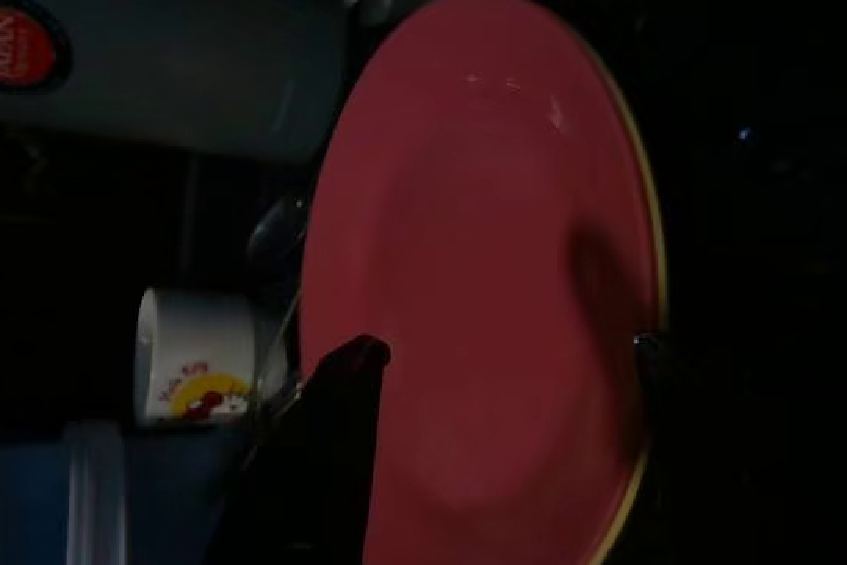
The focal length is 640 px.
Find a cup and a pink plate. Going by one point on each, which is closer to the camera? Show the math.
Cup: at (204, 341), depth ≈ 36.4 cm
Pink plate: at (482, 235), depth ≈ 20.4 cm
Comparison: 20.4 < 36.4
Answer: pink plate
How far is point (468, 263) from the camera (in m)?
0.21
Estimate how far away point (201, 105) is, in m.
0.33
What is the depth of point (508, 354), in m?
0.19
